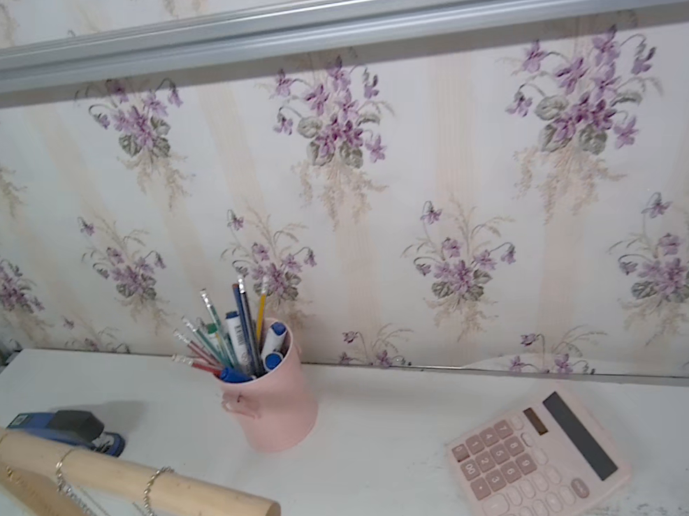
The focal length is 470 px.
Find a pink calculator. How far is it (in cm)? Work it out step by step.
Position in the image: (535, 463)
Opposite edges: (470, 506), (600, 425)
Size in the image = sqrt((600 - 470)**2 + (506 - 425)**2) = 153 px
Physical size ~ 14.7 cm
Distance = focal length * physical size / size in the image = 470 * 14.7 / 153 = 45.2 cm
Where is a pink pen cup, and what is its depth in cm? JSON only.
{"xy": [274, 408], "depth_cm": 50.7}
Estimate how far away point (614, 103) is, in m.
0.406
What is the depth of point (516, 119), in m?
0.430
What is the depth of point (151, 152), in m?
0.521
